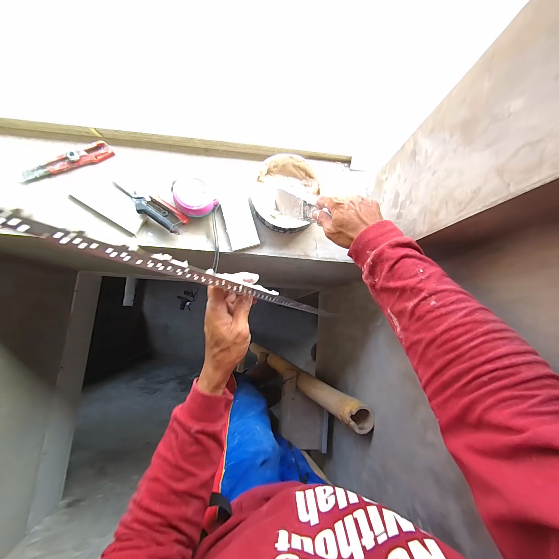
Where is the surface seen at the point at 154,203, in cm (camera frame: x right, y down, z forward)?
(-24.2, -14.8, 47.9)

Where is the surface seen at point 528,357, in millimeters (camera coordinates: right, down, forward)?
(228, 71, 226)

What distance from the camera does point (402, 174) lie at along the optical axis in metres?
0.413

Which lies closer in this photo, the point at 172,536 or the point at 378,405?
the point at 172,536

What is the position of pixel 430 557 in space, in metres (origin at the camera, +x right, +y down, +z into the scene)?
(0.133, 0.243, 0.217)

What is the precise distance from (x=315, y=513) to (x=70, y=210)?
634 millimetres

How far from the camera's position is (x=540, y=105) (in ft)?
0.681

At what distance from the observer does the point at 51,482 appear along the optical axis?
957 mm

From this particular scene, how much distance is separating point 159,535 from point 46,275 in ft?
2.945

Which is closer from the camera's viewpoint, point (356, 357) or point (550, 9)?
point (550, 9)

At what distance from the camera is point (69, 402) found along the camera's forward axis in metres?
1.009

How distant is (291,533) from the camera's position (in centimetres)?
28.2

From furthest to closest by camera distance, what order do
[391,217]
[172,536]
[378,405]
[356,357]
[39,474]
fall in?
[39,474] → [356,357] → [378,405] → [391,217] → [172,536]

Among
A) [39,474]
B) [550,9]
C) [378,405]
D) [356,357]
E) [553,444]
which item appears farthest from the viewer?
[39,474]

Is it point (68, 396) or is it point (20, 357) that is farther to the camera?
point (68, 396)

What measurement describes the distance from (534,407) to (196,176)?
0.544 metres

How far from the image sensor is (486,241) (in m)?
0.330

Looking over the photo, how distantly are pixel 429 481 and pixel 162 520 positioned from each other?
1.334 feet

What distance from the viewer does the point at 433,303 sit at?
0.280m

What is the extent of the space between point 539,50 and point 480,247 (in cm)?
20.4

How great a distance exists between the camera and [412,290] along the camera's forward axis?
0.299 meters

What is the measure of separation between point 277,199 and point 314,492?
467 millimetres

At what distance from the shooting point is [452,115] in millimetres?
309
